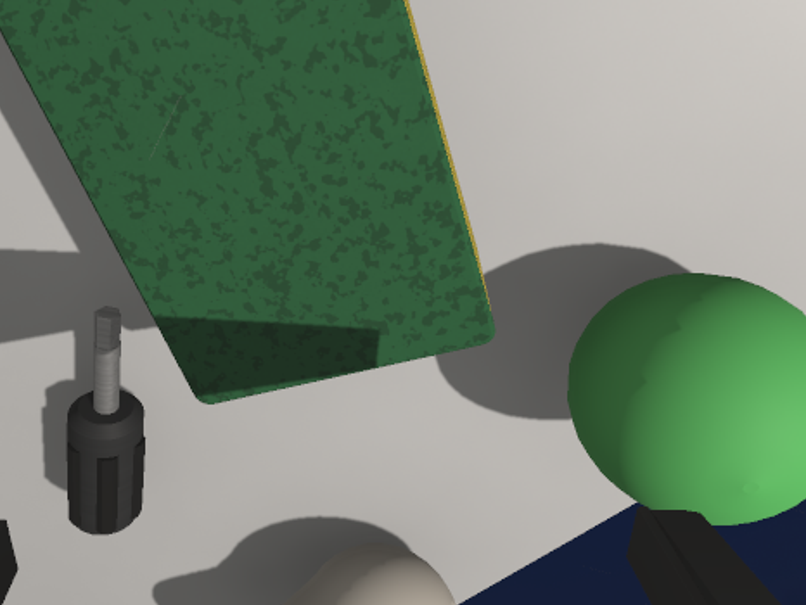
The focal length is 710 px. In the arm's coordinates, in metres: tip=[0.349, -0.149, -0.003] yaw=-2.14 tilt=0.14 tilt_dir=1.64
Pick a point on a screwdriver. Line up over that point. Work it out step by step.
Screwdriver: pixel (106, 441)
Spot straight below the gripper: (346, 312)
Error right in the image ≈ -0.068 m
Error up in the image ≈ -0.058 m
Image right, in the arm's axes = (cos(yaw), sin(yaw)) = (cos(-2.14), sin(-2.14)) = (-0.539, -0.842)
Image up, in the arm's axes = (-sin(yaw), cos(yaw)) = (0.842, -0.539)
Move = error right × image right + error up × image up = -0.068 × (-0.539, -0.842) + (-0.058) × (0.842, -0.539) = (-0.012, 0.089) m
Target = tip + move = (0.349, -0.149) + (-0.012, 0.089) = (0.337, -0.060) m
Distance to move = √((-0.012)² + 0.089²) = 0.090 m
Lined up already (within 0.02 m)? 0.090 ≥ 0.02, so no
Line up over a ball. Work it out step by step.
Ball: pixel (708, 398)
Spot straight below the gripper: (346, 312)
Error right in the image ≈ 0.072 m
Error up in the image ≈ -0.010 m
Image right, in the arm's axes = (cos(yaw), sin(yaw)) = (cos(-2.14), sin(-2.14)) = (-0.539, -0.842)
Image up, in the arm's axes = (-sin(yaw), cos(yaw)) = (0.842, -0.539)
Move = error right × image right + error up × image up = 0.072 × (-0.539, -0.842) + (-0.010) × (0.842, -0.539) = (-0.047, -0.055) m
Target = tip + move = (0.349, -0.149) + (-0.047, -0.055) = (0.302, -0.204) m
Distance to move = √((-0.047)² + (-0.055)²) = 0.072 m
Lined up already (within 0.02 m)? 0.072 ≥ 0.02, so no
